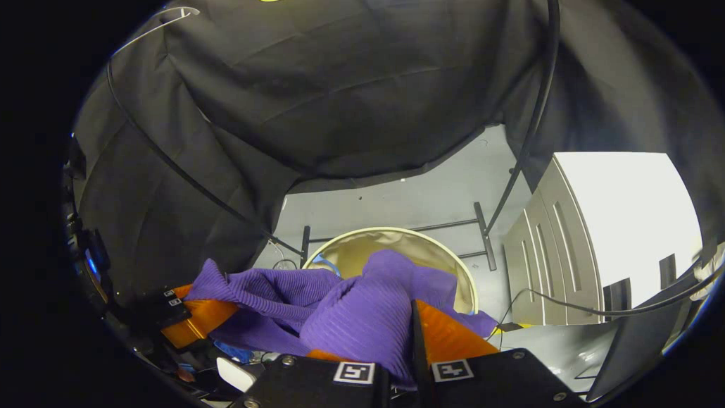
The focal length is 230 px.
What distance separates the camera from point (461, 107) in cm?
99.0

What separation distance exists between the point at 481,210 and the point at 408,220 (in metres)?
0.379

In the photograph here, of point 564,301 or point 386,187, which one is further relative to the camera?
point 386,187

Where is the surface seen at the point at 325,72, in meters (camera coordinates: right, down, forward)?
(-0.184, -0.637, 0.827)

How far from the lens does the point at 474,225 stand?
0.996m

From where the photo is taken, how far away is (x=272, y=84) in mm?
844

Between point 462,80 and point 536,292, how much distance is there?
1.042 m

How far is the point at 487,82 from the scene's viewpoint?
33.65 inches

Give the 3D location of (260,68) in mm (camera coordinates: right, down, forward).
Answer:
(-479, -663, 758)

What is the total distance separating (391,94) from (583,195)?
910 millimetres

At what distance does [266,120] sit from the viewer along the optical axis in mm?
1001

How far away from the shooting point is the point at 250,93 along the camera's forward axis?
86.0 centimetres

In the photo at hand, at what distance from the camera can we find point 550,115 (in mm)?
747

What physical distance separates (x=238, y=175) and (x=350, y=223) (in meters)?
0.696

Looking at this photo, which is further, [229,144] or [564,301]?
[229,144]

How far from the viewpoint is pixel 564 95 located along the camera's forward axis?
58.9cm

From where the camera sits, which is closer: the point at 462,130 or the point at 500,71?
the point at 500,71

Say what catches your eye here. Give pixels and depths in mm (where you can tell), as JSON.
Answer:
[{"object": "garment", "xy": [360, 308]}, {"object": "white cabinet", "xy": [578, 244], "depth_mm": 271}]
